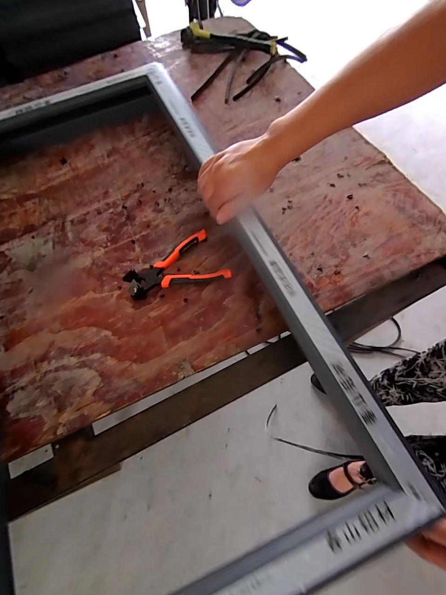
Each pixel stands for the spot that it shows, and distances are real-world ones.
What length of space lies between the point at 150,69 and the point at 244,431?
1.160 meters

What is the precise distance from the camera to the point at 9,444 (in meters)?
0.347

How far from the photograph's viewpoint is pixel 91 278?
458 millimetres

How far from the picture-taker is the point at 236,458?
96.0 centimetres

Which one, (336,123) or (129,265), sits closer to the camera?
(336,123)

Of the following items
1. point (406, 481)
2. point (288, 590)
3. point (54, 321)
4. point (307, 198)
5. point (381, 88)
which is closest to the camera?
point (288, 590)

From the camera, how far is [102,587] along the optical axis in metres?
0.785

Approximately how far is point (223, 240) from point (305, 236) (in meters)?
0.148

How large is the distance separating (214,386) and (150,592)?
2.974 ft

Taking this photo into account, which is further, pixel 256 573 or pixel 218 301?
pixel 218 301

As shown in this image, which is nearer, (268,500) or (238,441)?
(268,500)

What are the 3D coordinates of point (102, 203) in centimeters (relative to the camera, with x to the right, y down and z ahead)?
(-24.3, -18.5, 53.3)

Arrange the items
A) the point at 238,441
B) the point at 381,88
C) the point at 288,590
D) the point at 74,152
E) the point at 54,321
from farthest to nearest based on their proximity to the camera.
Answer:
1. the point at 238,441
2. the point at 74,152
3. the point at 54,321
4. the point at 381,88
5. the point at 288,590

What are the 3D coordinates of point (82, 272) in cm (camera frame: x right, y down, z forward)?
(-25.1, -4.2, 46.5)

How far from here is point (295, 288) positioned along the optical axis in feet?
1.132

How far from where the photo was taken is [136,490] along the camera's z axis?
100.5 cm

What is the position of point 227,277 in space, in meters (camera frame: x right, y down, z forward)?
(0.006, -0.032, 0.440)

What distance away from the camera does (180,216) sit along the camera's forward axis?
51.2cm

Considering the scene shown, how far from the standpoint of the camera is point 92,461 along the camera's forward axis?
0.347 meters

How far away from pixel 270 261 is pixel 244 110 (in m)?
0.475

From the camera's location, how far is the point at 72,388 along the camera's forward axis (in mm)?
378

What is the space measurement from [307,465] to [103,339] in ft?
3.088

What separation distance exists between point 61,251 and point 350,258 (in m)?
0.519
